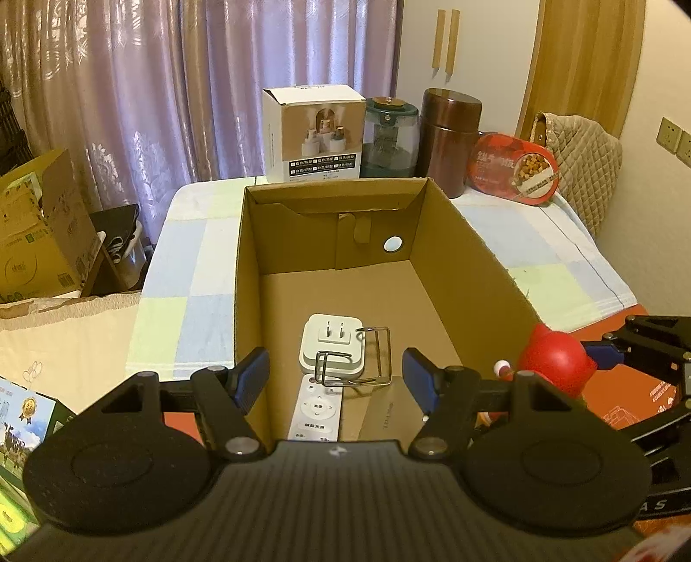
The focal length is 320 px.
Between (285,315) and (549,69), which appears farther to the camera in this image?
(549,69)

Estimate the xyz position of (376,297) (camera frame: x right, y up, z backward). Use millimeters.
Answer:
(47, -27, -392)

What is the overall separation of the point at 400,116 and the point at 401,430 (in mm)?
443

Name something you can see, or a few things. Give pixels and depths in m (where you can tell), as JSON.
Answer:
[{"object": "white plug", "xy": [330, 346], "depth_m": 0.304}, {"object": "wire clip", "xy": [367, 359]}, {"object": "white remote", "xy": [317, 408], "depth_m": 0.261}]

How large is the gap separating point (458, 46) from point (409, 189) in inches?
30.24

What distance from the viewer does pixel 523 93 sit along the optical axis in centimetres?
57.8

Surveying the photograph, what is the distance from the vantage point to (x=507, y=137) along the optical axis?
54.4 cm

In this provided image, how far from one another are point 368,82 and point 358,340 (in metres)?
1.326

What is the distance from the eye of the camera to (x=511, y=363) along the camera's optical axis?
0.240 metres

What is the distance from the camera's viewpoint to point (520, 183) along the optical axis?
0.575m

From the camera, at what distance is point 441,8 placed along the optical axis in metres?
0.750

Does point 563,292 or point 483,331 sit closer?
point 483,331

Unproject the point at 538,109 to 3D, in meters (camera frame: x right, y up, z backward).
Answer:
(0.478, 0.396, -0.589)

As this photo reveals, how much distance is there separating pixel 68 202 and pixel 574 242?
1.341 m

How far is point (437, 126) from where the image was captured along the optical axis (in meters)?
0.503

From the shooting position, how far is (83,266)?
0.814 meters

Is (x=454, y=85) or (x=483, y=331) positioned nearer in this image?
(x=483, y=331)

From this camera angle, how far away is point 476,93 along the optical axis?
0.747 m
